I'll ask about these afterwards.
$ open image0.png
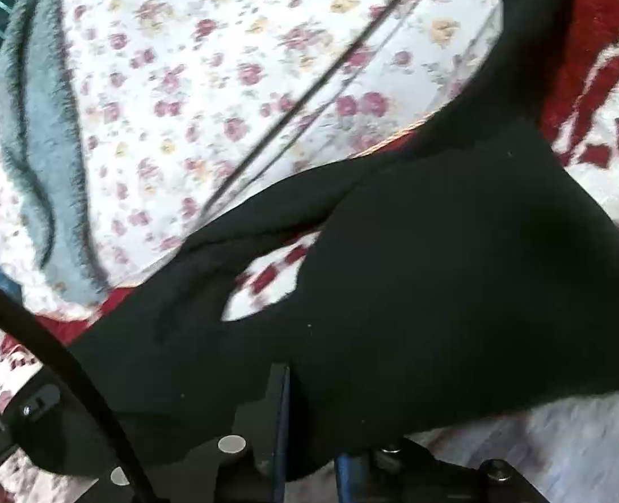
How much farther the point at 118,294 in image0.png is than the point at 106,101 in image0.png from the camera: 9.7 cm.
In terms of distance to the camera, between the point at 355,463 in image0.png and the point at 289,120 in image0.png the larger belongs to the point at 289,120 in image0.png.
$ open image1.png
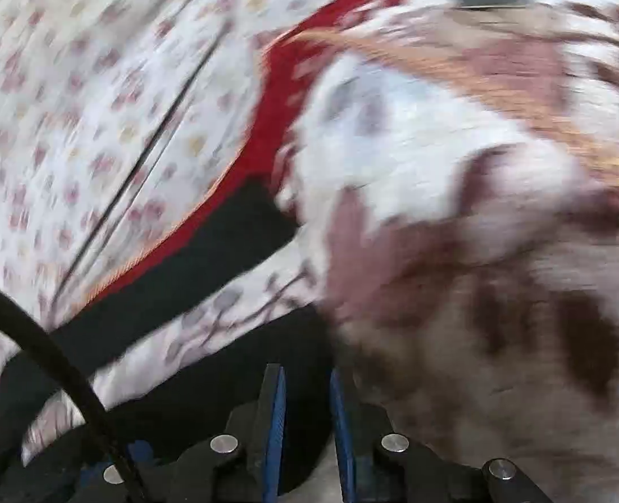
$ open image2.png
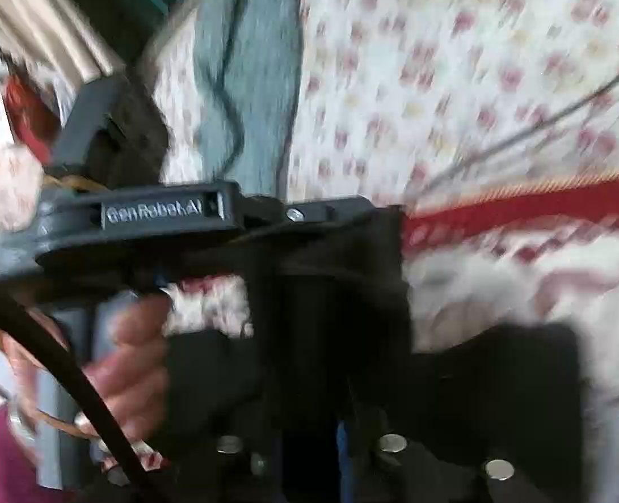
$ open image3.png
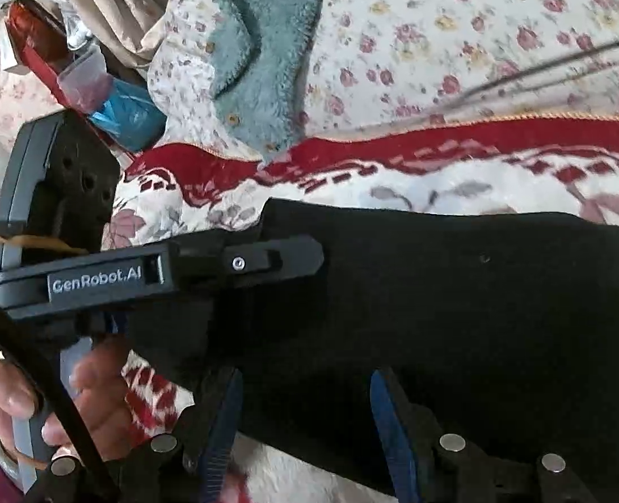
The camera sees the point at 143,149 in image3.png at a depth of 122.2 cm.
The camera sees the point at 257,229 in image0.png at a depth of 25.6 cm.
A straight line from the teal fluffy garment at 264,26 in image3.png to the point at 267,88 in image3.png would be 12.3 cm long.
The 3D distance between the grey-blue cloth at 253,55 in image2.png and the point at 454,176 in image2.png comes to 40.6 cm.
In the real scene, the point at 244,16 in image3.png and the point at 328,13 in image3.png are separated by 17.2 cm, point to point.
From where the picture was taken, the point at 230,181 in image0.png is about 37.7 cm away.
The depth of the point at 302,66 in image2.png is 52.4 cm.
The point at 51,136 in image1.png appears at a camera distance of 39.7 cm.
